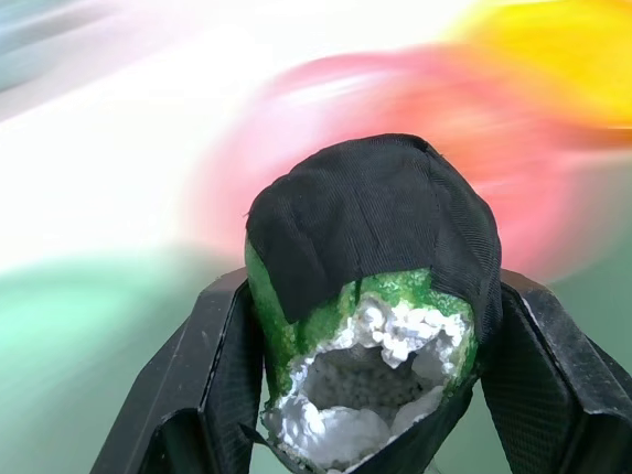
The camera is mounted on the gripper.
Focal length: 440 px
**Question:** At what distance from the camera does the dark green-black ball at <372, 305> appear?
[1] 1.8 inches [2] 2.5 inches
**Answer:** [2] 2.5 inches

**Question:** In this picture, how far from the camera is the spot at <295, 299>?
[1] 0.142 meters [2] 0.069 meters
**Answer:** [2] 0.069 meters

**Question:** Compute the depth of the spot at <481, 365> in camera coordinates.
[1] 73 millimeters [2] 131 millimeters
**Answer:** [1] 73 millimeters

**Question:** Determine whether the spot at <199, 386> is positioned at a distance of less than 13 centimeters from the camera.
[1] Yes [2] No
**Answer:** [1] Yes

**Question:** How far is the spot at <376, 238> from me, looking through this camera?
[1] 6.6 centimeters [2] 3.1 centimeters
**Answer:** [1] 6.6 centimeters

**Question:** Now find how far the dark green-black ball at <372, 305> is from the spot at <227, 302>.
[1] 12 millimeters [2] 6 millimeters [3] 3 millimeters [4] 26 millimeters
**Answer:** [4] 26 millimeters

